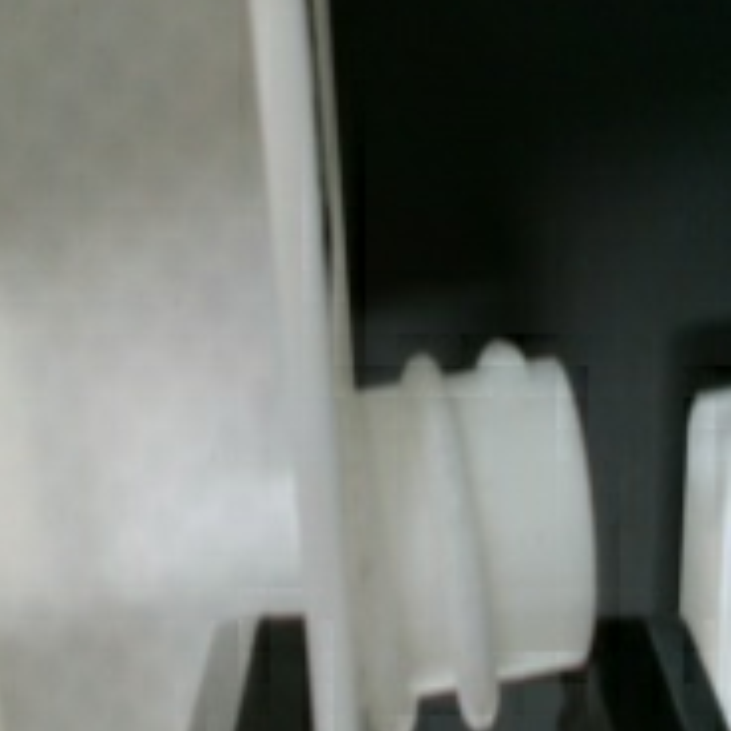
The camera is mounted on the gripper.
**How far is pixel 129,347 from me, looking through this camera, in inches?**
3in.

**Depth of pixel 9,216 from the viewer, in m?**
0.09m.

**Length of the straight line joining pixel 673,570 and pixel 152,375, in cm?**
9cm.

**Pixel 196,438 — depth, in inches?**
4in.

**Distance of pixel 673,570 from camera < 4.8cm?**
No.

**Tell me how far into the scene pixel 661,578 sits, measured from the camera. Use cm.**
11cm.

